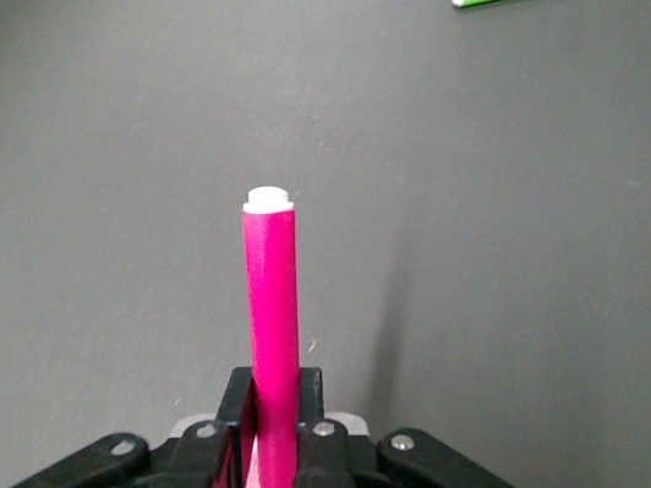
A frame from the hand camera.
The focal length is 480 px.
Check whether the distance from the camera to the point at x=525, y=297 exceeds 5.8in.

yes

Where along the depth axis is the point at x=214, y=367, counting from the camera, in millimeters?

316

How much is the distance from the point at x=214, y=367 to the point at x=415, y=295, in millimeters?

148

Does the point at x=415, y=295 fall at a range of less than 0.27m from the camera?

no

